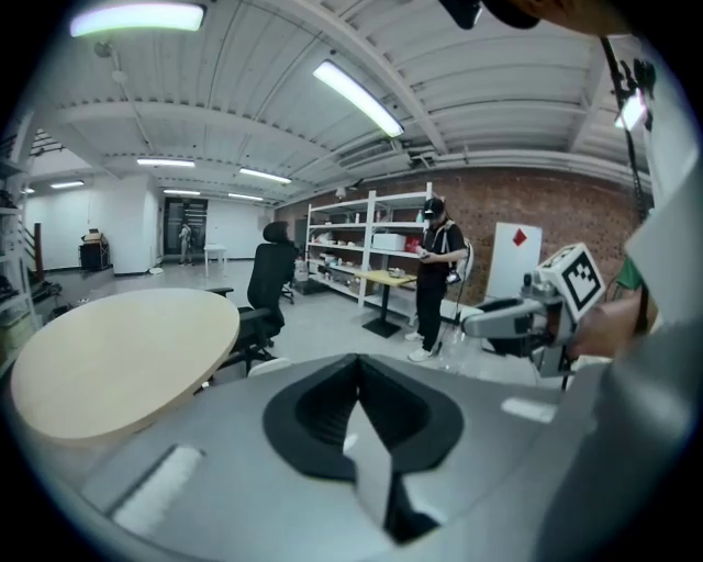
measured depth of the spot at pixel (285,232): 1.07m
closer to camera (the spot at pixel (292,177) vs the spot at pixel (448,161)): The spot at pixel (448,161)
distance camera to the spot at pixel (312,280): 3.56m
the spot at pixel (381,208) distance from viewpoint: 2.78m
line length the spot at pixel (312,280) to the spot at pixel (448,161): 3.26m
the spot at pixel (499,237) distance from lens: 1.34m
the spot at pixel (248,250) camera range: 5.21m
